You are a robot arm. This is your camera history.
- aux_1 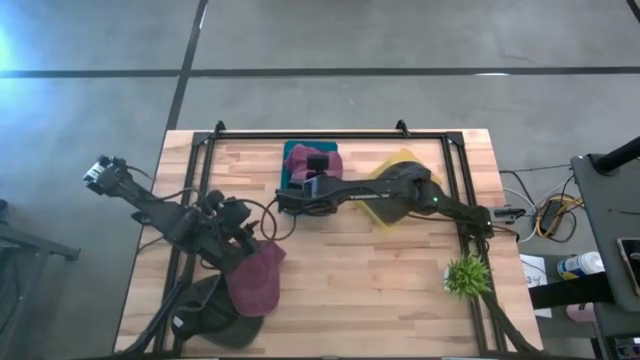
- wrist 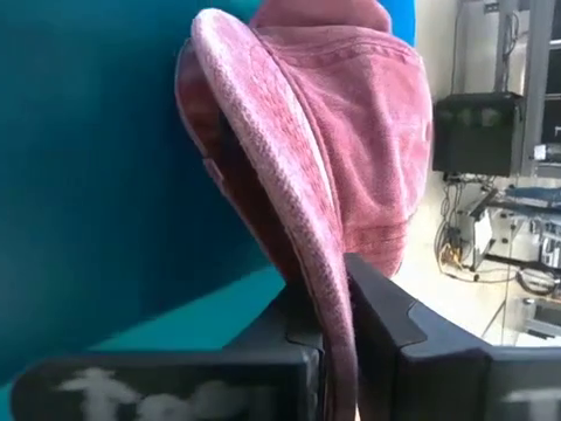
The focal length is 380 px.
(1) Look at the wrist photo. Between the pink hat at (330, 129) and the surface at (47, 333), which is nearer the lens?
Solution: pink hat at (330, 129)
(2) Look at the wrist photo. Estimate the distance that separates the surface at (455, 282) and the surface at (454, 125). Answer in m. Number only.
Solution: 1.46
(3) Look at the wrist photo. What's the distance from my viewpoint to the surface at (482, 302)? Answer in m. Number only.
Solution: 3.83
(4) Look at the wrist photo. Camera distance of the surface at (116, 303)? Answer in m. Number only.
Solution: 0.19
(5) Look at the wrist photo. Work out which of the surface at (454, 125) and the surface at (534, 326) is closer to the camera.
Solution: surface at (454, 125)
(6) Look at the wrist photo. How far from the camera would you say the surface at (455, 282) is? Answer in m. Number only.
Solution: 3.23
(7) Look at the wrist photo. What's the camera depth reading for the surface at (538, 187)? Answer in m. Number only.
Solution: 3.19
